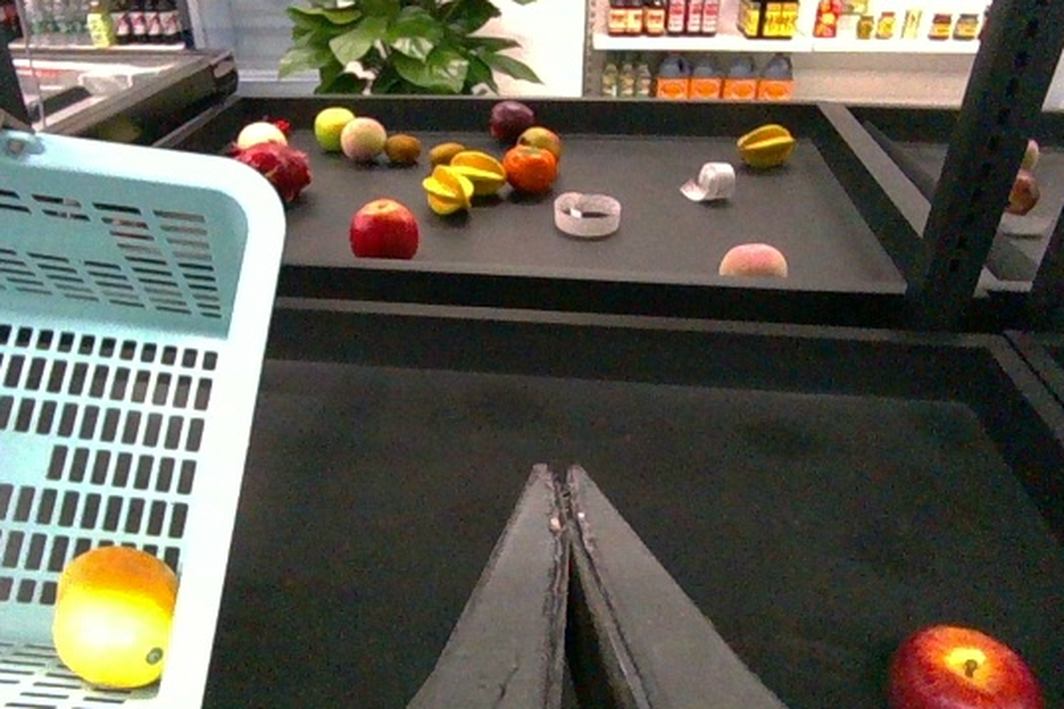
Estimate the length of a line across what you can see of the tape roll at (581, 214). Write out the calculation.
True size ≈ 9.2 cm
Edges: (555, 214), (619, 214)
Apparent size = 619 - 555 = 64 px
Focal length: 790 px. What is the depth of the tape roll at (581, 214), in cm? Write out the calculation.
Depth = focal length * true size / apparent size = 790 * 9.2 / 64 = 113.6 cm
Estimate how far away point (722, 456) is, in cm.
72.7
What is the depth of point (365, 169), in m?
1.37
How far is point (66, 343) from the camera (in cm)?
54.1
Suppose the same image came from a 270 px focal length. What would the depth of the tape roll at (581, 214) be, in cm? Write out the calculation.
Depth = focal length * true size / apparent size = 270 * 9.2 / 64 = 38.8 cm
